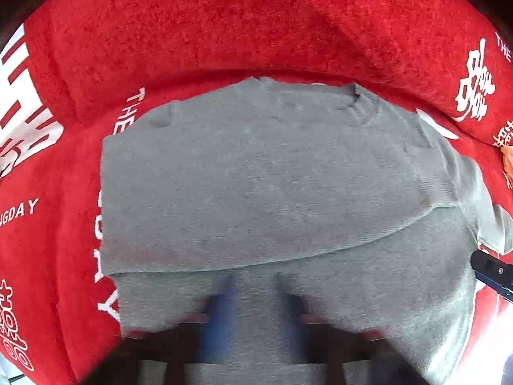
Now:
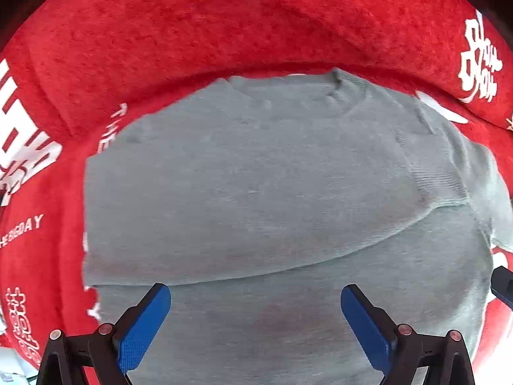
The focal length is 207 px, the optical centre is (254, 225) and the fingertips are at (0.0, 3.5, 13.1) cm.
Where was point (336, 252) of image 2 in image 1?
[360, 239]
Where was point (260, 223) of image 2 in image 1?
[298, 211]
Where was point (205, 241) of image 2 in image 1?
[247, 226]
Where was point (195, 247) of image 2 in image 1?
[237, 232]
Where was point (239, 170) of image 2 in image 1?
[278, 162]
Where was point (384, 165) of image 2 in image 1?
[395, 170]
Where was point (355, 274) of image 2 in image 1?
[376, 258]
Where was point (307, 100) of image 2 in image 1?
[332, 108]
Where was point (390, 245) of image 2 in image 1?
[402, 235]
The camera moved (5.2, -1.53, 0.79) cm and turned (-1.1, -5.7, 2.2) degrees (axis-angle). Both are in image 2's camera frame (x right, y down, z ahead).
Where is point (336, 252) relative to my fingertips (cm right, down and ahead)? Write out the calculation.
In image 1: (360, 239)
Lens distortion: too large to triangulate
Estimated depth ≈ 14.7 cm
Right of the camera ≈ 6.2 cm
Down from the camera ≈ 2.1 cm
Offset = (right, down, depth) - fingertips = (6.2, 2.1, 14.7) - (0.0, 3.5, 13.1) = (6.2, -1.4, 1.6) cm
Would closing now pinch that exact spot? no
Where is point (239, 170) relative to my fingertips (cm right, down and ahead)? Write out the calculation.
In image 1: (278, 162)
Lens distortion: small
Without the rotation = (278, 162) rotated by (1.1, 5.7, -2.2) degrees = (297, 155)
Disparity in x = 297 - 239 = 58 px
Pixels from centre = 297 - 254 = 43 px
Depth = (focal length * move right - pixels from centre * move ahead) / disparity = (207 * 5.2 - 43 * 0.79) / 58 = (1076.4 - 33.97) / 58 = 1042.43 / 58 = 18.0 cm
Right of the camera ≈ -1.3 cm
Down from the camera ≈ -5.0 cm
Offset = (right, down, depth) - fingertips = (-1.3, -5.0, 18.0) - (0.0, 3.5, 13.1) = (-1.3, -8.5, 4.9) cm
Would closing now pinch that exact spot? no
